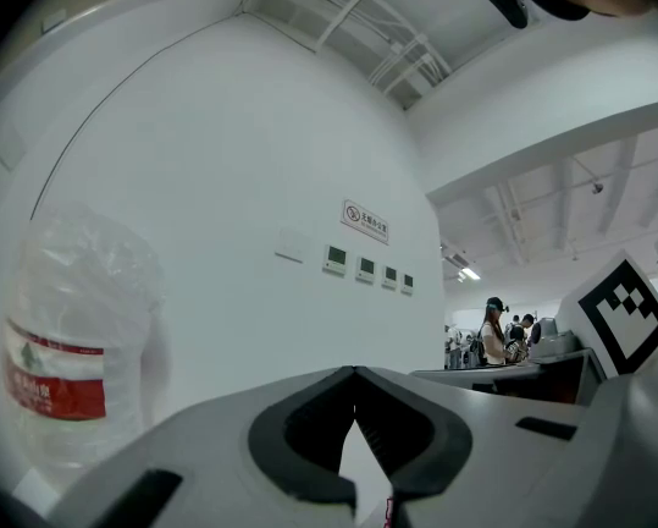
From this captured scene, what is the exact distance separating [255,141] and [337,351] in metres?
0.739

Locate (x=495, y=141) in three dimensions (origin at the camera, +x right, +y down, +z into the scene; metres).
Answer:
(0.966, -0.772, 0.741)

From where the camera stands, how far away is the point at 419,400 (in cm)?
5.9

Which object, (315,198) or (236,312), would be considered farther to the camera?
(315,198)

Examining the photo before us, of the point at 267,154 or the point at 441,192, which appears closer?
the point at 267,154

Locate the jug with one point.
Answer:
[71, 346]

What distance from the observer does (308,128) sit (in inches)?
27.15

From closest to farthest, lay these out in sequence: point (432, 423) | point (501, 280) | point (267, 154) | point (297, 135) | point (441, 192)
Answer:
point (432, 423), point (267, 154), point (297, 135), point (441, 192), point (501, 280)

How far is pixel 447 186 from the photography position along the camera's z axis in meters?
1.025

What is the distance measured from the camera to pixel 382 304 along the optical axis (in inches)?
26.74

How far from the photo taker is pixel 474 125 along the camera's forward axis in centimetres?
87.6

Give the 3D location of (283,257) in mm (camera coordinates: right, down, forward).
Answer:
(-128, -20, 520)

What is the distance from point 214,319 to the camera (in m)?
0.393

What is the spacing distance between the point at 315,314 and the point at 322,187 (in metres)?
0.447

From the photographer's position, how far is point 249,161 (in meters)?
0.526

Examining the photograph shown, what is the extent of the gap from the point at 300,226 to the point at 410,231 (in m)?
0.614

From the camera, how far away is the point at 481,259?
13.437ft

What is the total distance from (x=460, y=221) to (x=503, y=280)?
3062mm
